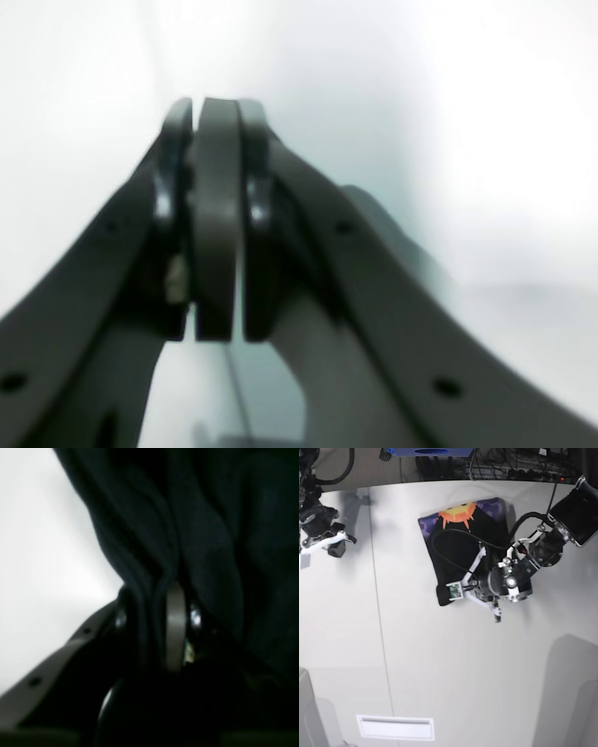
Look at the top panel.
- Work out how far the spot at pixel (491, 22) is from the camera's viewpoint. Use cm. Digits only.
= 17.6
- What's the camera's distance to the spot at pixel (329, 382) (cm)? Digits only.
= 8.0
- Identify whichever of the spot at pixel (407, 50) and the spot at pixel (98, 326) lies farther from the camera.
= spot at pixel (407, 50)
